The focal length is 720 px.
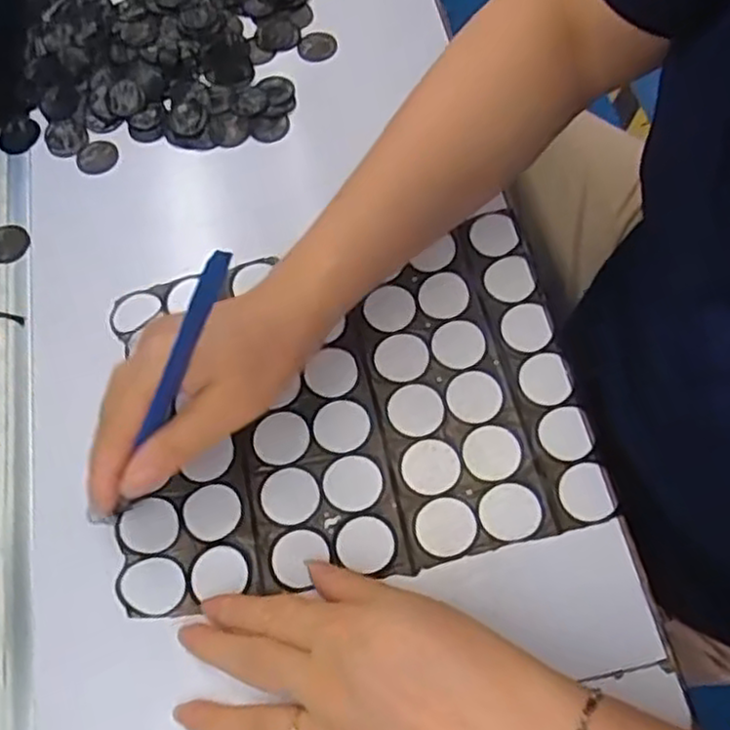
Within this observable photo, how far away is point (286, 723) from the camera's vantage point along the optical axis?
306 millimetres

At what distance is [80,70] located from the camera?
19.95 inches

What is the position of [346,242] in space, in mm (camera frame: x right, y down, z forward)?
(-9, -60, 351)

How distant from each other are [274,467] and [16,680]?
160mm

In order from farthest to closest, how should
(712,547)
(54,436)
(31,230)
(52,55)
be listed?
1. (52,55)
2. (31,230)
3. (54,436)
4. (712,547)

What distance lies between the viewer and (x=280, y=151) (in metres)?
0.483

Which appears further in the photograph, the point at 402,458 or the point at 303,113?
the point at 303,113

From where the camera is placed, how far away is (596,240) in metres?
0.568

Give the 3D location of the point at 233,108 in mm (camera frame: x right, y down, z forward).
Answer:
(-89, -174, 490)

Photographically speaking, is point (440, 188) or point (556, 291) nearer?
point (440, 188)

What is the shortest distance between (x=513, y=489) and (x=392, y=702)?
13.5 centimetres

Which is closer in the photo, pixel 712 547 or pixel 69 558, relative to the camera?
pixel 712 547

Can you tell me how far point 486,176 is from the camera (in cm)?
37.9

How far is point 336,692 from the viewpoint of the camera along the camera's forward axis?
0.947 feet

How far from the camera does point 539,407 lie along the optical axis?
39.2 cm

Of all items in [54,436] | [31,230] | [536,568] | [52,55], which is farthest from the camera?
[52,55]

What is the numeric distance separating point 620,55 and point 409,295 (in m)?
0.166

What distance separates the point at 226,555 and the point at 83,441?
0.107 meters

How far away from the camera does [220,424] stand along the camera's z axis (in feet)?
1.076

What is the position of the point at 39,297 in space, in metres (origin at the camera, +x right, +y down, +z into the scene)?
(-0.200, -0.042, 0.442)

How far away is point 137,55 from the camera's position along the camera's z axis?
1.664 ft

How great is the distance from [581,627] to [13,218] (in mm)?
414

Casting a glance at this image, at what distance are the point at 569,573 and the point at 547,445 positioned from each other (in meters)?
0.066
